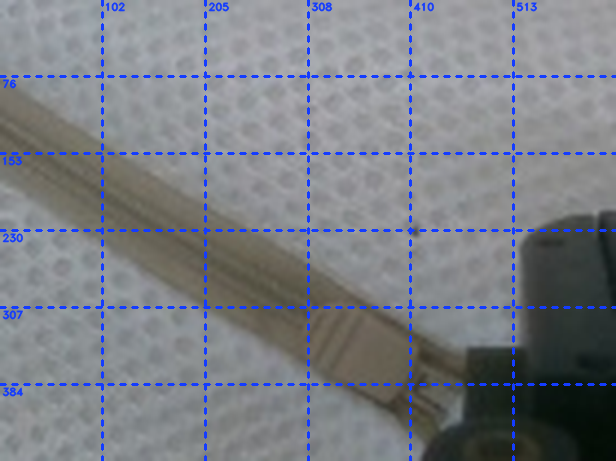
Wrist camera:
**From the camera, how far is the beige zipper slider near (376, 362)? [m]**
0.122

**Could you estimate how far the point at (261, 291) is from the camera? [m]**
0.135

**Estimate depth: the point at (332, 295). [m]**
0.128

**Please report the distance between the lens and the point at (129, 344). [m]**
0.135

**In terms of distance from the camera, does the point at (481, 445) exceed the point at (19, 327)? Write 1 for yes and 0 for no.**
0

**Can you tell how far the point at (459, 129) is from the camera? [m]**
0.139

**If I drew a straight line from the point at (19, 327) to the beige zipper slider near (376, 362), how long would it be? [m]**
0.051

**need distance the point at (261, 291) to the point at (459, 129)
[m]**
0.036

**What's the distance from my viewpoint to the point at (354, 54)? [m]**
0.145

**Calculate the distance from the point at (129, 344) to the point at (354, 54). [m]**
0.052

